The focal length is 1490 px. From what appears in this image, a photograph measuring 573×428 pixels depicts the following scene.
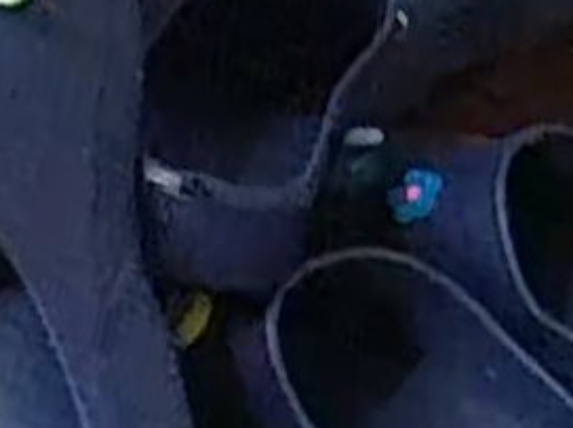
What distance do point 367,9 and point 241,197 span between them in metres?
0.148

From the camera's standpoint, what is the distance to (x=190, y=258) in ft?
1.790

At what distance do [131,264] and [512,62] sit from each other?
486 mm

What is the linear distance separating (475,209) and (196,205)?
143mm

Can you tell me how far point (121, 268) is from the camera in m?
0.501

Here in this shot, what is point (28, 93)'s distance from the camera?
0.492 meters

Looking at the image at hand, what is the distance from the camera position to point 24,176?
481 millimetres

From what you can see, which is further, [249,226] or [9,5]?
[249,226]

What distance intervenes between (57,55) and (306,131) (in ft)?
0.639

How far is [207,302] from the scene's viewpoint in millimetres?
553

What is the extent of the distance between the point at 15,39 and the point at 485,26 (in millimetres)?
476

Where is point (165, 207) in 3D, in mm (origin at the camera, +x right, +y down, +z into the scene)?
(-43, -2, 529)

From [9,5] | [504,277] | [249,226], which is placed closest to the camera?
[9,5]

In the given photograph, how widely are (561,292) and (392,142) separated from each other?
15.2 centimetres

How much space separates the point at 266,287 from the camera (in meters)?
0.550

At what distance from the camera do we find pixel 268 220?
1.737ft

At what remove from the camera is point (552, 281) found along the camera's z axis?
0.604 m

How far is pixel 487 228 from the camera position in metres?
0.611

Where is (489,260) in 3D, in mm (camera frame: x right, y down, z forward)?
(83, 19, 607)

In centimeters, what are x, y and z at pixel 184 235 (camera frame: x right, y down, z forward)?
(-3.6, 0.7, 53.4)

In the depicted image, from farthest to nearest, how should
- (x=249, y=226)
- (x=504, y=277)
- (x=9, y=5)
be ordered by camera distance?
1. (x=504, y=277)
2. (x=249, y=226)
3. (x=9, y=5)

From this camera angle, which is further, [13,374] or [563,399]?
[563,399]
